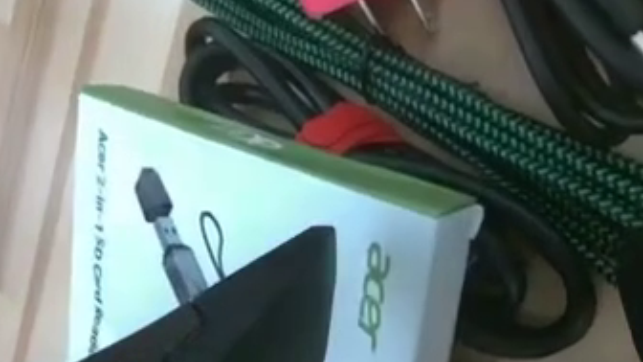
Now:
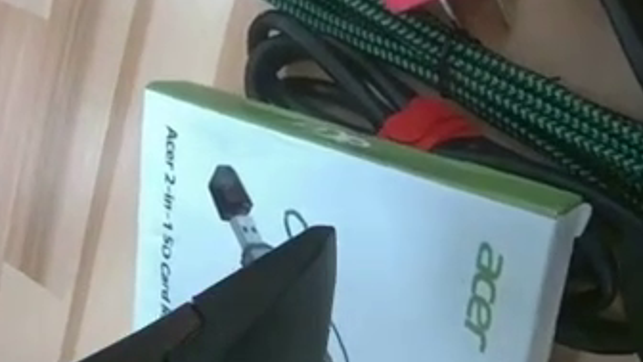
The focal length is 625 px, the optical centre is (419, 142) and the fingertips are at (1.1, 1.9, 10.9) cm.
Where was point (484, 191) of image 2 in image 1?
[377, 192]
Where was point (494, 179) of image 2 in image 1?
[394, 181]
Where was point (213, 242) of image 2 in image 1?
[140, 243]
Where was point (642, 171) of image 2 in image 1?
[546, 174]
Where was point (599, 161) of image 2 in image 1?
[508, 166]
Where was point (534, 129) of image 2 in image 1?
[449, 133]
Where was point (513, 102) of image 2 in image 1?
[429, 107]
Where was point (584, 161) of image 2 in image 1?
[495, 166]
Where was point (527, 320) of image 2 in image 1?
[413, 321]
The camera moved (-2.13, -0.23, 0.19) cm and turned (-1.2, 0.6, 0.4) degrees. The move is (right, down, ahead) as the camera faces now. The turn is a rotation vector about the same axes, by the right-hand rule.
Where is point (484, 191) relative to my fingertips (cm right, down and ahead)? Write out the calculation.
Same point in image 1: (377, 192)
Lens distortion: small
Corrected for the turn = (377, 192) rotated by (1.2, -0.6, -0.4) degrees = (371, 179)
Shift in x = 371 - 484 = -113 px
Pixels from centre = 371 - 419 = -48 px
Depth = (focal length * move right - pixels from centre * move ahead) / shift = (625 * (-2.13) - (-48) * 0.19) / (-113) = (-1331.25 - (-9.12)) / (-113) = -1322.13 / (-113) = 11.7 cm
Right of the camera = (x - centre x) * depth / focal length = (484 - 419) * 11.7 / 625 = 1.2 cm
Down from the camera = (y - centre y) * depth / focal length = (191 - 142) * 11.7 / 625 = 0.9 cm
Offset = (right, down, depth) - fingertips = (1.2, 0.9, 11.7) - (1.1, 1.9, 10.9) = (0.1, -1.0, 0.8) cm
Between the fingers? maybe
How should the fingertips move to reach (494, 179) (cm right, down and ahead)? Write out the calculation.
Same point in image 1: (394, 181)
Lens distortion: small
Corrected for the turn = (394, 181) rotated by (1.2, -0.6, -0.4) degrees = (388, 168)
Shift in x = 388 - 494 = -106 px
Pixels from centre = 388 - 419 = -31 px
Depth = (focal length * move right - pixels from centre * move ahead) / shift = (625 * (-2.13) - (-31) * 0.19) / (-106) = (-1331.25 - (-5.89)) / (-106) = -1325.36 / (-106) = 12.5 cm
Right of the camera = (x - centre x) * depth / focal length = (494 - 419) * 12.5 / 625 = 1.5 cm
Down from the camera = (y - centre y) * depth / focal length = (179 - 142) * 12.5 / 625 = 0.7 cm
Offset = (right, down, depth) - fingertips = (1.5, 0.7, 12.5) - (1.1, 1.9, 10.9) = (0.4, -1.2, 1.6) cm
Between the fingers? no
